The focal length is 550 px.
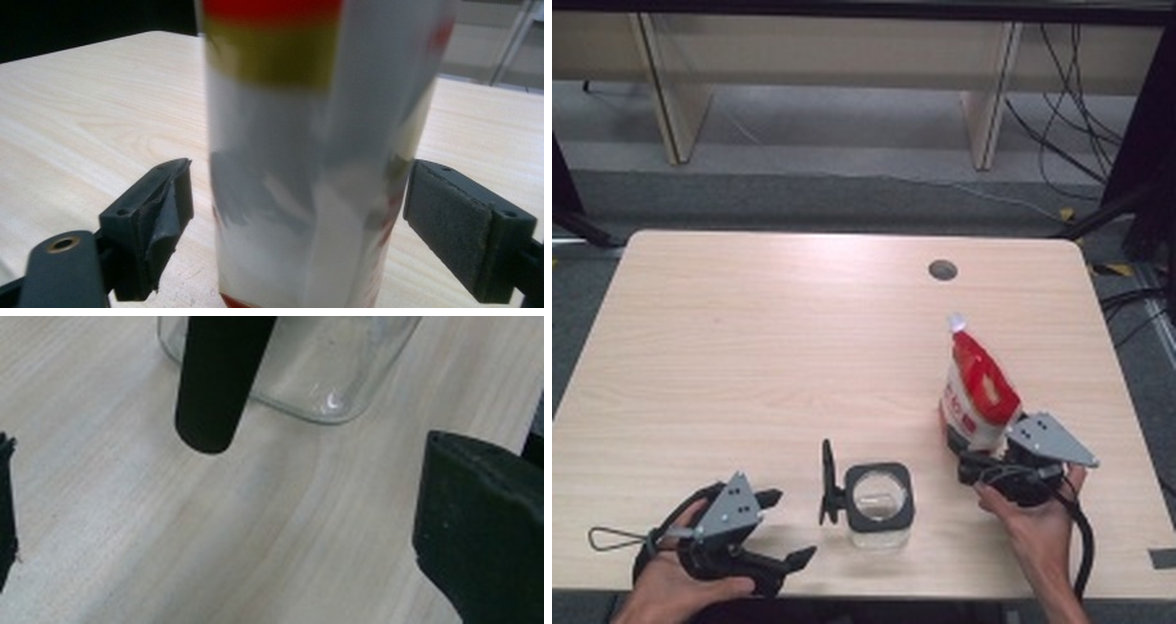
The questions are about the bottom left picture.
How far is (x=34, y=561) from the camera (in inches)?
5.30

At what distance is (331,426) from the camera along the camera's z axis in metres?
0.180

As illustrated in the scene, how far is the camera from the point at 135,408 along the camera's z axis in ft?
0.545

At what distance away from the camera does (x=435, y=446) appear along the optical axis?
3.87 inches

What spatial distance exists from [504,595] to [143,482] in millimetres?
98

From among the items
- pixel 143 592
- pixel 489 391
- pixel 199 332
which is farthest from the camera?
pixel 489 391

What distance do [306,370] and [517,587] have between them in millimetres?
90

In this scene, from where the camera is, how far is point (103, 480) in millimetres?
151

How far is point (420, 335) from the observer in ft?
0.697

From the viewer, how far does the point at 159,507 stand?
15.1 cm

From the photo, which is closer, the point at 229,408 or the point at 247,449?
the point at 229,408

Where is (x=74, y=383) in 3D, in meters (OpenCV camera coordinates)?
(-0.062, -0.027, 0.166)

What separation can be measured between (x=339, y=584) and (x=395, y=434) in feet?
0.184

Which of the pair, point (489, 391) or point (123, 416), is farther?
point (489, 391)

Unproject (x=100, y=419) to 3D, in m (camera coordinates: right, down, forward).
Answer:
(-0.052, -0.015, 0.161)

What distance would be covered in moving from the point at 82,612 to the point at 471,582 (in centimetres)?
8.8

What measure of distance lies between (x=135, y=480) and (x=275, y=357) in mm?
52

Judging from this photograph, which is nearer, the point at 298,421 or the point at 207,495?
the point at 207,495

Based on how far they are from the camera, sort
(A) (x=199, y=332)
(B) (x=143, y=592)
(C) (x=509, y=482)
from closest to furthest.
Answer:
(C) (x=509, y=482)
(A) (x=199, y=332)
(B) (x=143, y=592)

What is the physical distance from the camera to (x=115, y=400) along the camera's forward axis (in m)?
0.166

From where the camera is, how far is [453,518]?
9.4 centimetres

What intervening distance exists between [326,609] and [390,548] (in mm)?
27

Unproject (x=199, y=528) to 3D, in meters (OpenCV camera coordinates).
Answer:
(-0.020, 0.016, 0.150)
